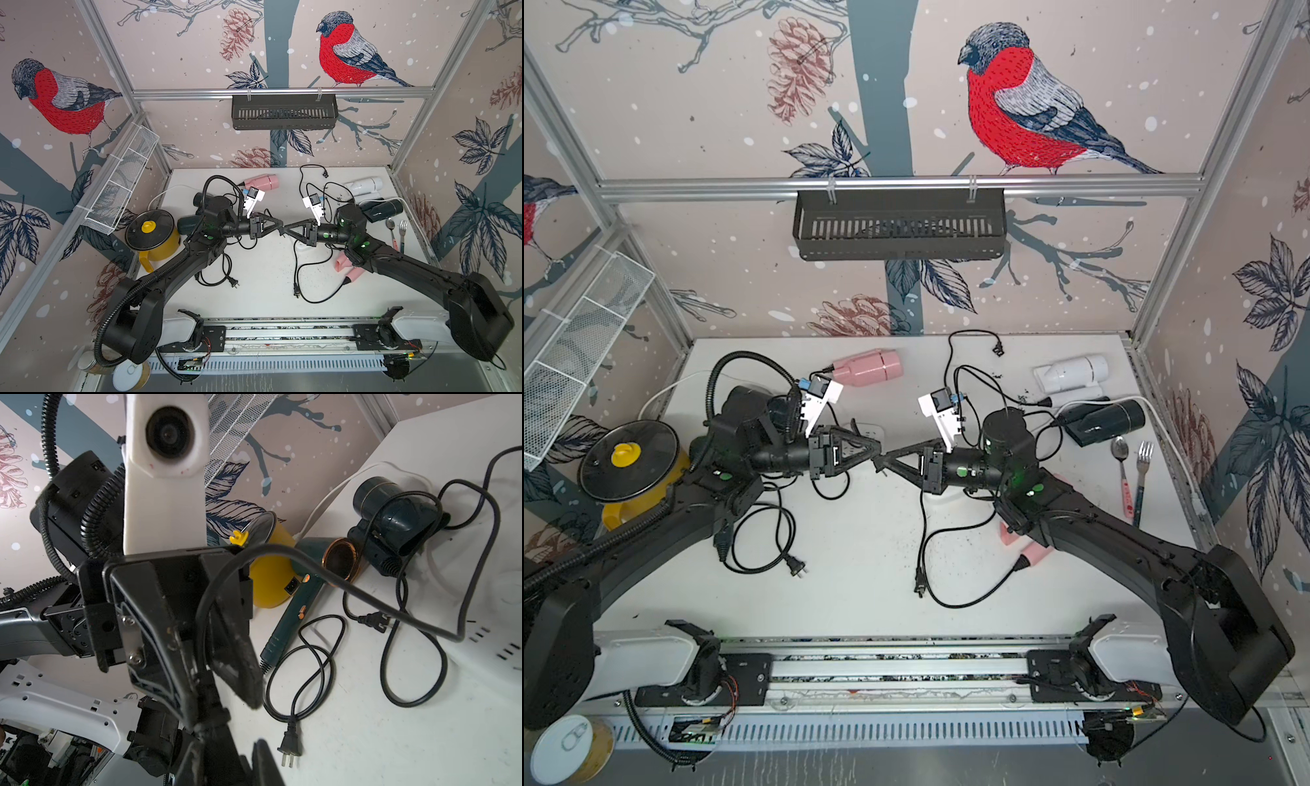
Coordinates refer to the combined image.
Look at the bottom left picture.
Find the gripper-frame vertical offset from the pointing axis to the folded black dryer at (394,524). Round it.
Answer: Up by 1 centimetre
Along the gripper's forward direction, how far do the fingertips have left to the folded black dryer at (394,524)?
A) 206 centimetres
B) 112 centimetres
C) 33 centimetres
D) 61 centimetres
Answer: C) 33 centimetres
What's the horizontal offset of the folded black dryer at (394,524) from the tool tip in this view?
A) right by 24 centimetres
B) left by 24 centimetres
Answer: A) right by 24 centimetres
